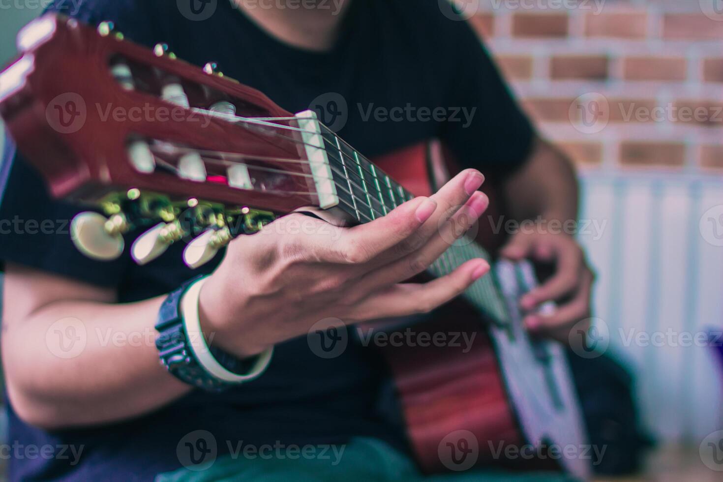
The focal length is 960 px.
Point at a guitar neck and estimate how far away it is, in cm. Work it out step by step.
Location: (389, 195)
Edges: (321, 133), (507, 314)
Size in the image = sqrt((507 - 321)^2 + (314 - 133)^2) = 260 px
Real size ≈ 28.2 cm
Distance from the camera = focal length * real size / size in the image = 960 * 28.2 / 260 = 104.1 cm
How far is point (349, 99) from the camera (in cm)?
144.3
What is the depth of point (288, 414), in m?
1.292
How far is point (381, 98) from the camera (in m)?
1.513
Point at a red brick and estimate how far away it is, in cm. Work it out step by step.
Location: (617, 25)
Edges: (585, 25), (647, 24)
Size in the image = sqrt((647 - 585)^2 + (25 - 24)^2) = 62 px
Real size ≈ 17.7 cm
Distance from the camera = focal length * real size / size in the image = 960 * 17.7 / 62 = 274.1 cm
